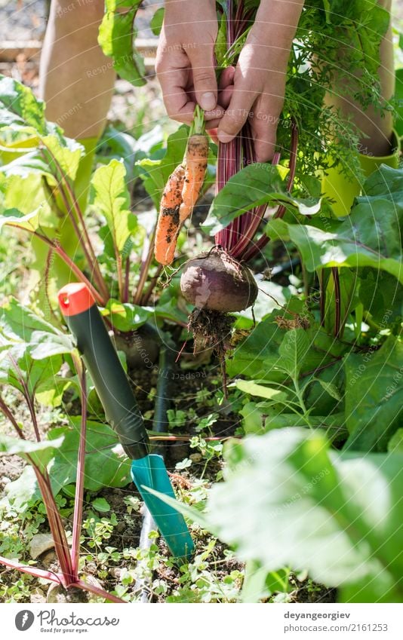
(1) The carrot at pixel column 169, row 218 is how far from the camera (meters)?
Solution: I'd estimate 1.073 m.
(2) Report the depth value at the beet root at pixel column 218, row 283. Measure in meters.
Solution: Depth: 0.972 m.
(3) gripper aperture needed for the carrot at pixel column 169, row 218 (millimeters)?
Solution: 24 mm wide.
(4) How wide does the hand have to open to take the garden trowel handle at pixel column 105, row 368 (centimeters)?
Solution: Roughly 3.0 cm.
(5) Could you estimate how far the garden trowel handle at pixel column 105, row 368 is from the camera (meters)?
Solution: Maybe 0.877 m.
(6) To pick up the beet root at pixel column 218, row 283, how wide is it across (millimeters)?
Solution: Roughly 81 mm.
